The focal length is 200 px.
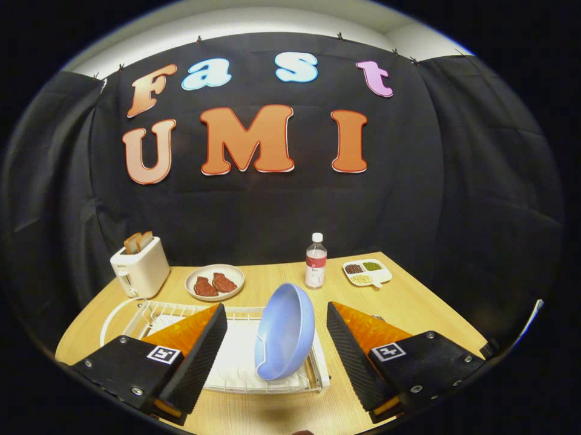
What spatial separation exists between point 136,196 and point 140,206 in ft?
0.175

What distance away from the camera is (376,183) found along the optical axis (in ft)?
2.408

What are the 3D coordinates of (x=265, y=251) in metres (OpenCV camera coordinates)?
(-0.092, 0.149, 0.740)

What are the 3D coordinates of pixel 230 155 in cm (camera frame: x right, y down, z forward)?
(-20.4, -25.2, 64.2)

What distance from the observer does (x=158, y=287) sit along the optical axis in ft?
1.485

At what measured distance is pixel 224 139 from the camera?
0.621 metres

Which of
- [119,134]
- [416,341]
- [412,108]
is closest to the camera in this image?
[416,341]

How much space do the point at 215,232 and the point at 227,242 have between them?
62mm

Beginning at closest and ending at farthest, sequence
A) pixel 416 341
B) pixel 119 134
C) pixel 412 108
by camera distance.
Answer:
pixel 416 341 < pixel 119 134 < pixel 412 108

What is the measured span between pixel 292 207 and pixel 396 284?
466 mm

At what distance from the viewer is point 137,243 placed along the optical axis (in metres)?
0.422

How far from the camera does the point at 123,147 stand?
0.556m

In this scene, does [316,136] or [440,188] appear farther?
[440,188]

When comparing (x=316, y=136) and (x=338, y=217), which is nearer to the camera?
(x=316, y=136)

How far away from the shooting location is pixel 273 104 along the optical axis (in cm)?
61.1

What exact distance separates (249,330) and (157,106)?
0.935 meters

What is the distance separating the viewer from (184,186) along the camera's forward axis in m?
0.646

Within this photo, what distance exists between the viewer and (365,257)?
0.690m

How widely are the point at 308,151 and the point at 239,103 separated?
331mm

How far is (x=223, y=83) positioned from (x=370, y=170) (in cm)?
69.5

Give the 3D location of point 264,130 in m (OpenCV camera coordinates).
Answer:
(-0.084, -0.352, 0.633)

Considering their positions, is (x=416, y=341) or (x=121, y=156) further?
(x=121, y=156)

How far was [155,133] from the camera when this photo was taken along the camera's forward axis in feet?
1.874
